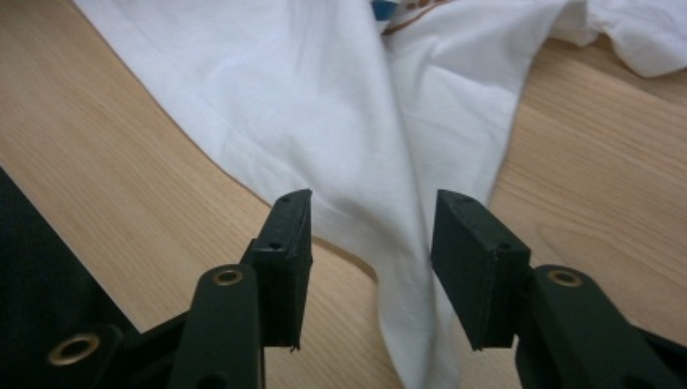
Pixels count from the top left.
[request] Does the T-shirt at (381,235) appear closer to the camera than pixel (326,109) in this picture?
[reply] yes
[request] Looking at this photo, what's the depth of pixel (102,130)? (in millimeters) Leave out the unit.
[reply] 187
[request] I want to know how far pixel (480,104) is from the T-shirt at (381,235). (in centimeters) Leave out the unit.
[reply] 8.5
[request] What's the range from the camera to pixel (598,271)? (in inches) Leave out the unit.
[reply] 5.4
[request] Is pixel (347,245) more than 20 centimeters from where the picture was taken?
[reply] no
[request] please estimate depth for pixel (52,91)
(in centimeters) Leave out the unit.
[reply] 20.3
